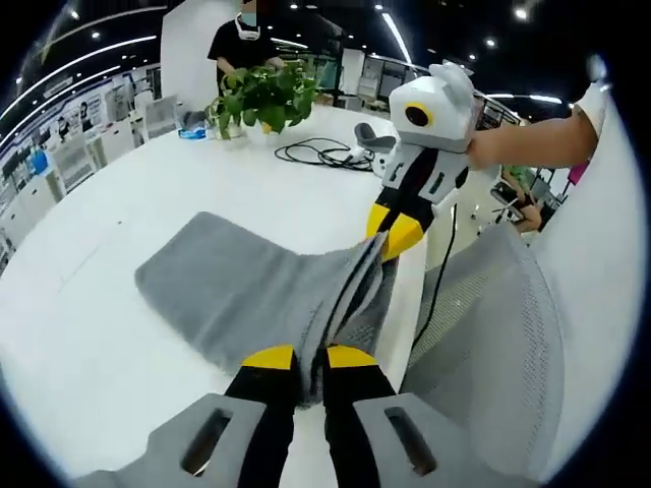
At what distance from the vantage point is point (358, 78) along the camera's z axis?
15.996 ft

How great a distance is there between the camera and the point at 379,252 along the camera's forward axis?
0.173m

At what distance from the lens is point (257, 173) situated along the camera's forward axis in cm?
50.7

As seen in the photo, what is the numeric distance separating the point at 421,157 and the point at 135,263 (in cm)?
44.2

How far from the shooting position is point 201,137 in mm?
698

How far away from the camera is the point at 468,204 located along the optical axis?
2388 millimetres

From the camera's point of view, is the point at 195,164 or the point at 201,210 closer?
the point at 201,210

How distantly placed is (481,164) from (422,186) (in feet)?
0.265

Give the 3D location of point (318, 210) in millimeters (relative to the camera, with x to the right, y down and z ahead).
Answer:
(0, -73, 420)

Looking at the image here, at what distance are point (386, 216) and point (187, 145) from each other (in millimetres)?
808

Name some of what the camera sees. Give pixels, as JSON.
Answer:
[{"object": "mesh chair", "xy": [486, 334]}]

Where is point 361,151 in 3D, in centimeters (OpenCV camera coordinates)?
(13.1, -29.5, 60.7)

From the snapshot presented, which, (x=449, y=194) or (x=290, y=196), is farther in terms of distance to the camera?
(x=290, y=196)

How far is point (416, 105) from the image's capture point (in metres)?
0.145

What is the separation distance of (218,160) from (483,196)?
3.786m

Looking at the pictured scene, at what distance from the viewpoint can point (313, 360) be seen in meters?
0.099

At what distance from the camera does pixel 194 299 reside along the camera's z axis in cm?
23.6

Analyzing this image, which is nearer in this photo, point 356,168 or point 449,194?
point 449,194
